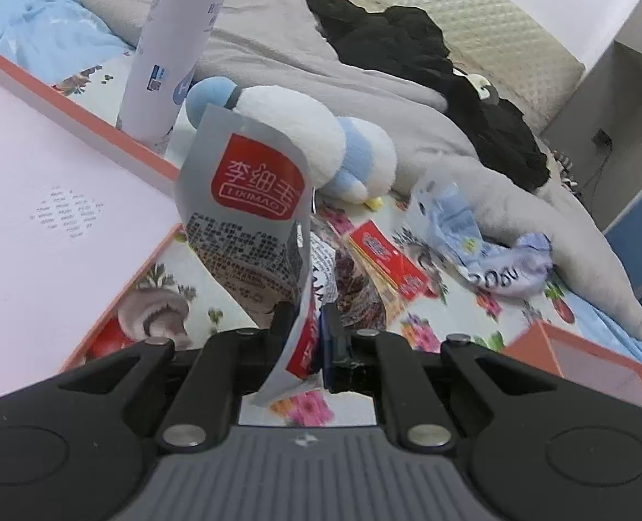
**Question:** What distance is the snack packet at pixel <248, 212> from the camera at? (Use 'N/A' if it's out of view.)
**Answer:** 117 mm

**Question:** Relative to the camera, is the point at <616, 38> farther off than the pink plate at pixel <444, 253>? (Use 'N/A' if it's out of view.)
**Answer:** N/A

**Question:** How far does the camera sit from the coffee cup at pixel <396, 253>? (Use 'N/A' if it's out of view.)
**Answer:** N/A

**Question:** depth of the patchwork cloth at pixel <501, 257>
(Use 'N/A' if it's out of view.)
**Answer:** N/A

